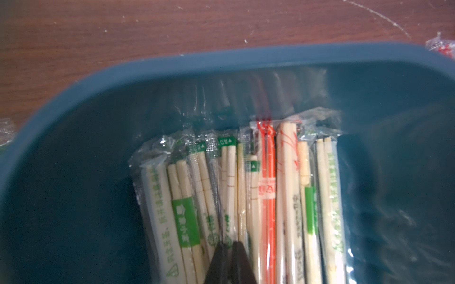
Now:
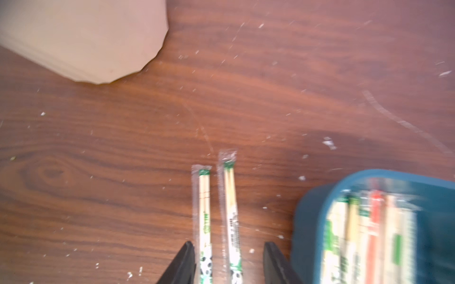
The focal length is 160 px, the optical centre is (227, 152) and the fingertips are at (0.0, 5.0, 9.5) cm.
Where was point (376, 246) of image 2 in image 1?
[276, 214]
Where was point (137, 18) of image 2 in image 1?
out of view
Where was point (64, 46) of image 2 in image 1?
out of view
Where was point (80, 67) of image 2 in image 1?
out of view
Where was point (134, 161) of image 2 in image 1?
out of view
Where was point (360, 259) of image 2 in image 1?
[254, 242]
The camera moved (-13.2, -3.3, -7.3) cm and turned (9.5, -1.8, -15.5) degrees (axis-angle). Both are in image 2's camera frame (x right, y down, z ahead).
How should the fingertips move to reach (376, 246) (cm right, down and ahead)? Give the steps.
Same point in image 1: (276, 214)
Lens distortion: small
Corrected for the turn = (276, 214) rotated by (-9.5, 1.8, 15.5) degrees = (262, 261)
Disparity in x = 262 - 376 = -114 px
Pixels from centre = 262 - 227 = 35 px
Depth = (focal length * move right - pixels from centre * move ahead) / disparity = (160 * (-13.2) - 35 * (-7.3)) / (-114) = (-2112 - (-255.5)) / (-114) = -1856.5 / (-114) = 16.3 cm
Right of the camera ≈ 15.3 cm
Down from the camera ≈ 9.0 cm
Offset = (right, down, depth) - fingertips = (15.3, 9.0, 16.3) - (0.0, 5.0, 9.5) = (15.3, 4.0, 6.8) cm
Between the fingers? no
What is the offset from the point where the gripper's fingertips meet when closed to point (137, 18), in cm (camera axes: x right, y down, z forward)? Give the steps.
Same point in image 1: out of view, so can't triangulate
Depth ≈ 14.2 cm
Right of the camera ≈ -8.1 cm
Down from the camera ≈ -11.2 cm
Offset = (right, down, depth) - fingertips = (-8.1, -11.2, 14.2) - (0.0, 5.0, 9.5) = (-8.1, -16.2, 4.7) cm
Between the fingers? no
